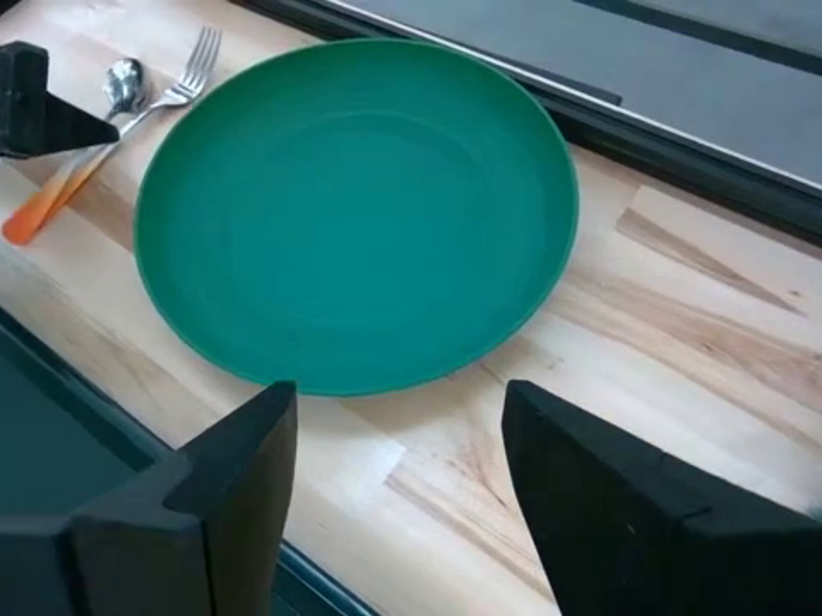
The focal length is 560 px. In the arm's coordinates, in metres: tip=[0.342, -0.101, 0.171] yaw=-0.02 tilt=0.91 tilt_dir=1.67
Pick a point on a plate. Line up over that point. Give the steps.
Plate: at (360, 197)
Going straight down, the gripper lands at: (433, 548)
Error right in the image ≈ -0.030 m
Error up in the image ≈ 0.210 m
Image right, in the arm's axes = (cos(yaw), sin(yaw)) = (cos(-0.02), sin(-0.02)) = (1.000, -0.020)
Image up, in the arm's axes = (-sin(yaw), cos(yaw)) = (0.020, 1.000)
Move = error right · image right + error up · image up = -0.030 · (1.000, -0.020) + 0.210 · (0.020, 1.000) = (-0.026, 0.211) m
Target = tip + move = (0.342, -0.101) + (-0.026, 0.211) = (0.316, 0.110) m
Distance to move = √((-0.026)² + 0.211²) = 0.213 m
Lined up already (within 0.02 m)? 0.213 ≥ 0.02, so no
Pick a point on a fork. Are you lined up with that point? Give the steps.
Fork: at (21, 228)
Going straight down, the gripper lands at: (433, 548)
Error right in the image ≈ -0.272 m
Error up in the image ≈ 0.214 m
Image right, in the arm's axes = (cos(yaw), sin(yaw)) = (cos(-0.02), sin(-0.02)) = (1.000, -0.020)
Image up, in the arm's axes = (-sin(yaw), cos(yaw)) = (0.020, 1.000)
Move = error right · image right + error up · image up = -0.272 · (1.000, -0.020) + 0.214 · (0.020, 1.000) = (-0.268, 0.219) m
Target = tip + move = (0.342, -0.101) + (-0.268, 0.219) = (0.074, 0.118) m
Distance to move = √((-0.268)² + 0.219²) = 0.346 m
Lined up (within 0.02 m)? 0.346 ≥ 0.02, so no
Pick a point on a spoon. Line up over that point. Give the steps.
Spoon: at (127, 82)
Going straight down, the gripper lands at: (433, 548)
Error right in the image ≈ -0.217 m
Error up in the image ≈ 0.350 m
Image right, in the arm's axes = (cos(yaw), sin(yaw)) = (cos(-0.02), sin(-0.02)) = (1.000, -0.020)
Image up, in the arm's axes = (-sin(yaw), cos(yaw)) = (0.020, 1.000)
Move = error right · image right + error up · image up = -0.217 · (1.000, -0.020) + 0.350 · (0.020, 1.000) = (-0.210, 0.354) m
Target = tip + move = (0.342, -0.101) + (-0.210, 0.354) = (0.132, 0.253) m
Distance to move = √((-0.210)² + 0.354²) = 0.412 m
Lined up already (within 0.02 m)? 0.412 ≥ 0.02, so no
